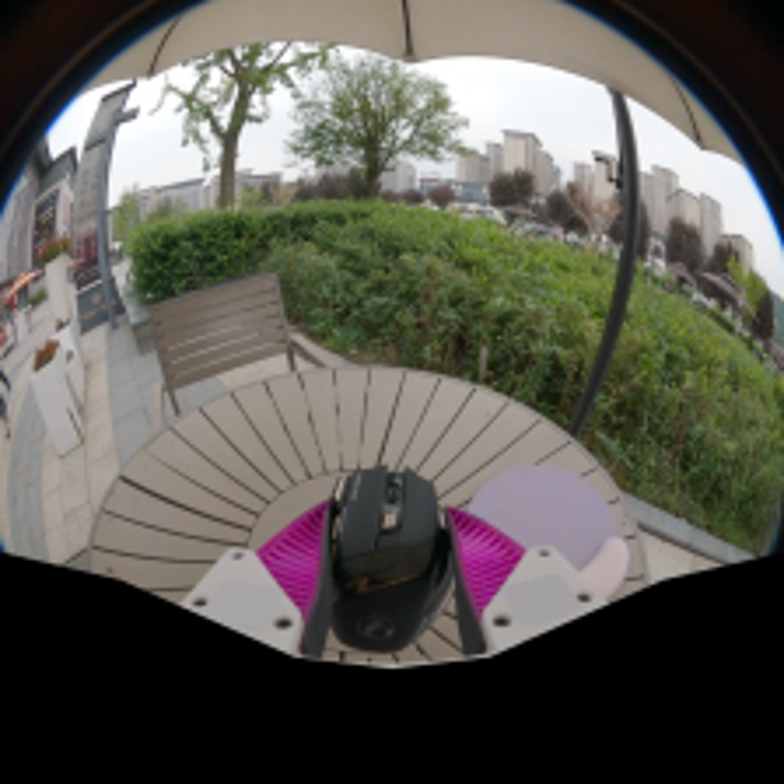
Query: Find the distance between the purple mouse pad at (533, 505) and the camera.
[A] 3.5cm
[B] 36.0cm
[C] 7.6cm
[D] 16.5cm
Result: [B]
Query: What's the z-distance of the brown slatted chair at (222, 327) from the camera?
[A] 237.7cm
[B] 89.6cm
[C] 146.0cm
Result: [B]
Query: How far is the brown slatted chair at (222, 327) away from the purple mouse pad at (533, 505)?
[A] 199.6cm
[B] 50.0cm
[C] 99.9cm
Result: [C]
